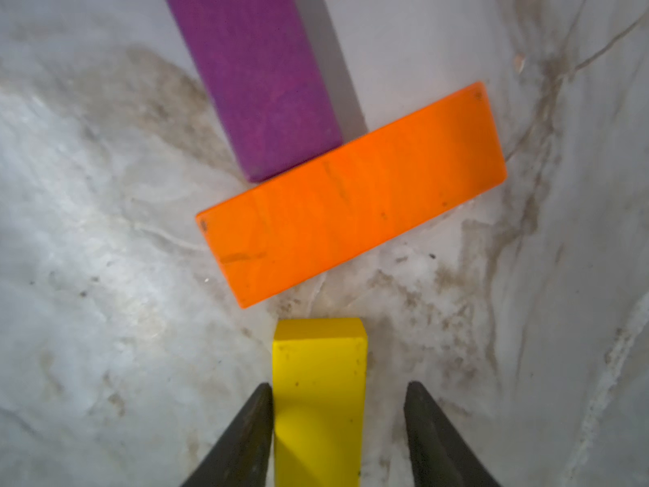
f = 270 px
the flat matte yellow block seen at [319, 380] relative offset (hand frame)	0.3 inches to the left, 0.6 inches up, 0.2 inches back.
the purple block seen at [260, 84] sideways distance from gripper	0.8 inches to the left.
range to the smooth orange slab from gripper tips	2.6 inches.
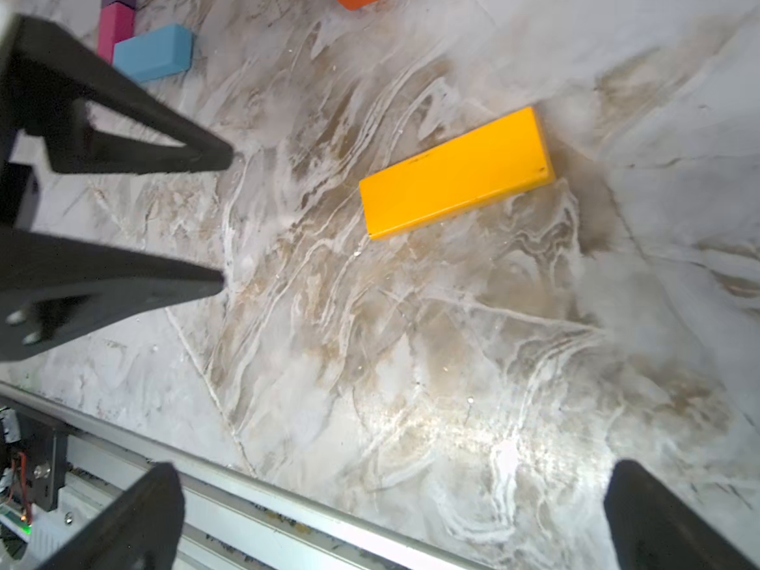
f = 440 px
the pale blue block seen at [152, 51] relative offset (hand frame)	7.4 inches to the left, 2.2 inches up, 11.4 inches forward.
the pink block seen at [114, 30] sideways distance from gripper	9.4 inches to the left.
